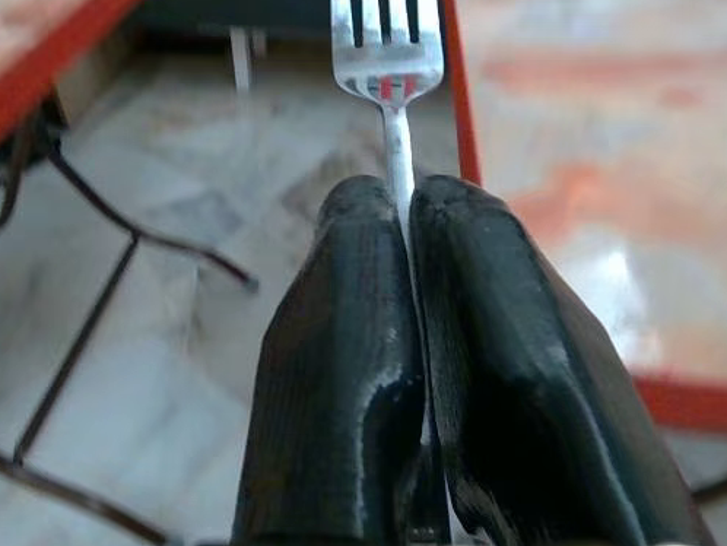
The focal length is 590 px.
[INFO] camera range to the spot at 717,6: 11.8in
[INFO] Euclidean the spot at 717,6–the spot at 669,380: 10.2in
[INFO] the spot at 505,3 distance from viewpoint: 11.9in
[INFO] sensor-to-spot at 713,38 distance: 10.4in
[INFO] range to the spot at 669,380: 5.0in
